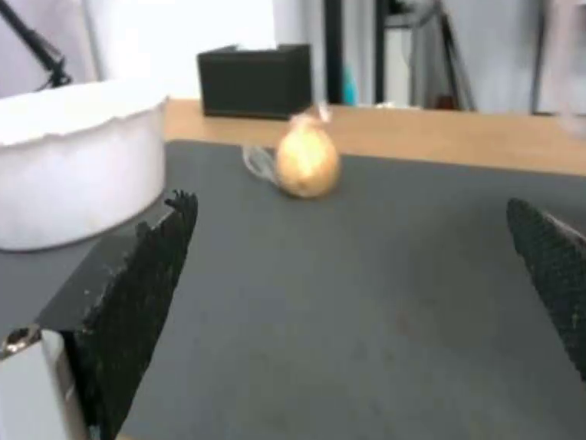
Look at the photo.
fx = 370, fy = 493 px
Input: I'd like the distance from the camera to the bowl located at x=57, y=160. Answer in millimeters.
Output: around 360mm
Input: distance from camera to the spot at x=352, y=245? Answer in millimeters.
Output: around 359mm
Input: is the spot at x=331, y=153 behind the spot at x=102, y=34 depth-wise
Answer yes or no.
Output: no
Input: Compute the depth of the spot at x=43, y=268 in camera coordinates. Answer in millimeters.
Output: around 380mm
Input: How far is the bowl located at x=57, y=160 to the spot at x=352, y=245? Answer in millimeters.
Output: around 280mm
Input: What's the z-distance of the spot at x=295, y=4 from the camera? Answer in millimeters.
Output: around 876mm
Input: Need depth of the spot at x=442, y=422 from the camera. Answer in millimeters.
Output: around 212mm
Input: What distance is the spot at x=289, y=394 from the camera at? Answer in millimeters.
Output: around 240mm
